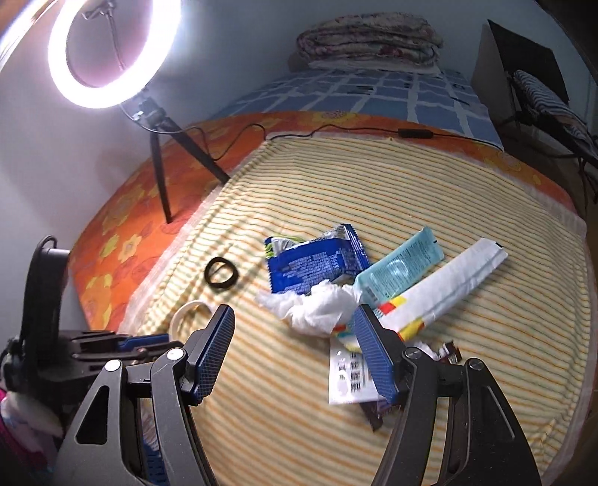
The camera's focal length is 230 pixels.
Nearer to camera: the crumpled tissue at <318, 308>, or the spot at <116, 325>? the crumpled tissue at <318, 308>
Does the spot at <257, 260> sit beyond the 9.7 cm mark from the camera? yes
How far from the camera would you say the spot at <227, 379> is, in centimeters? about 17.8 cm
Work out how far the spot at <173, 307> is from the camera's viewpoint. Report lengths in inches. about 8.9 in
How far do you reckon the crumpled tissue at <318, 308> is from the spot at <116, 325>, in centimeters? about 30.3 cm
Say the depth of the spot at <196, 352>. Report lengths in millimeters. about 77 mm
